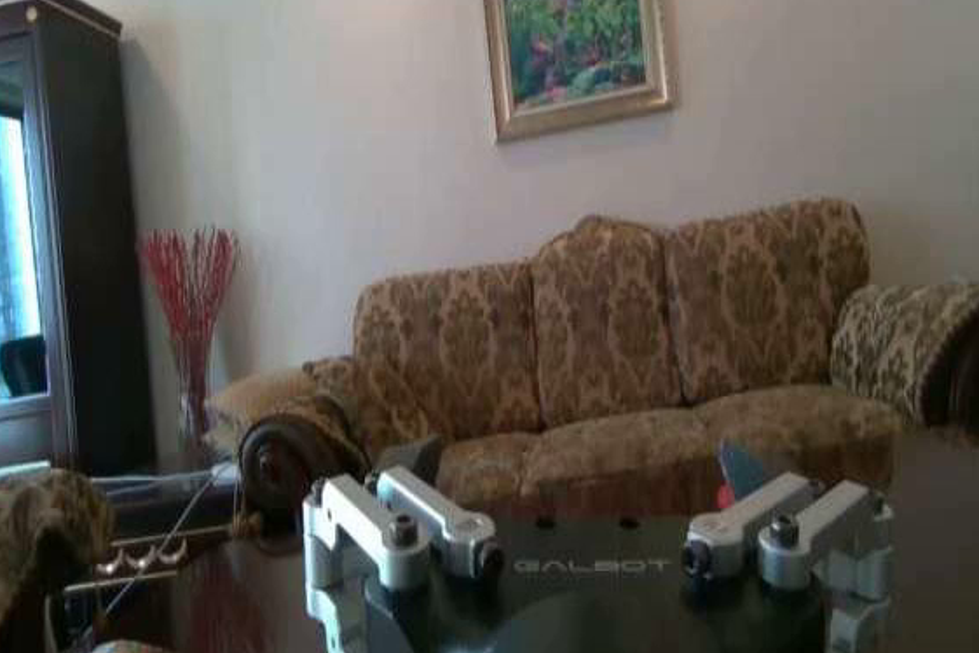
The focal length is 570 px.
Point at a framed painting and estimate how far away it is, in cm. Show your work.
Position in the image: (571, 2)
Opposite edges: (489, 38), (662, 22)
Size in pixels = sqrt((662 - 489)**2 + (38 - 22)**2) = 174 px
Actual size ~ 78.0 cm
Depth = focal length * actual size / size in pixels = 570 * 78.0 / 174 = 255.5 cm
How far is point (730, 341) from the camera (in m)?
2.090
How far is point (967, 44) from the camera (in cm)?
238.7
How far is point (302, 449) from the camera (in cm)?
169.3
